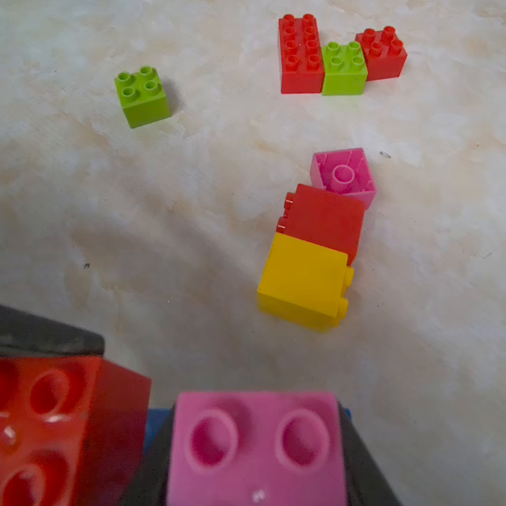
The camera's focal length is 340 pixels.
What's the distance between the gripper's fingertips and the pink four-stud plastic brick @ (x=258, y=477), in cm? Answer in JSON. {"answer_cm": 3}
